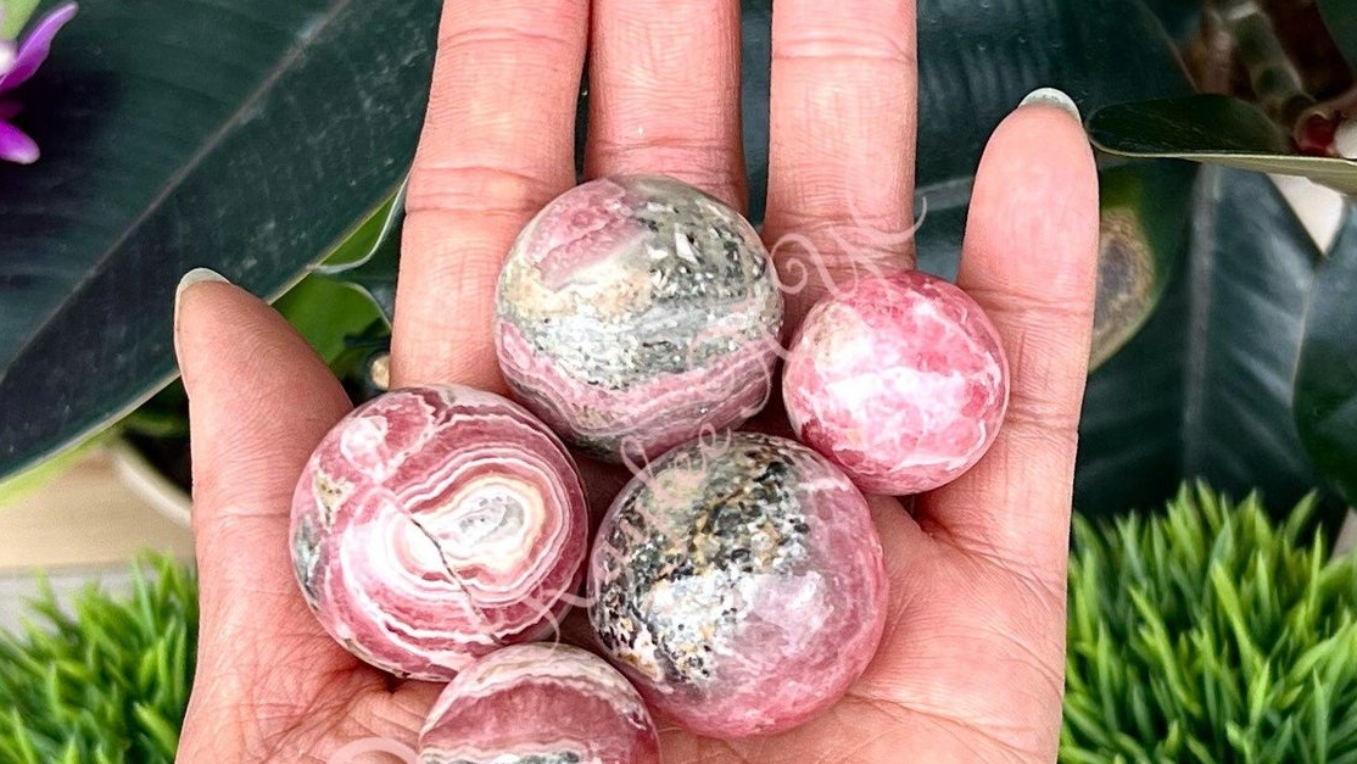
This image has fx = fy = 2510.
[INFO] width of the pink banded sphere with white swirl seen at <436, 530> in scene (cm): 3.4
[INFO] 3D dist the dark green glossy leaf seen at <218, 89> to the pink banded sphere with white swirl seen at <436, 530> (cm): 7.7
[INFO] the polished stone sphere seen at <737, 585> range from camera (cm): 28.5
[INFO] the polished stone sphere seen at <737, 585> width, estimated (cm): 3.4
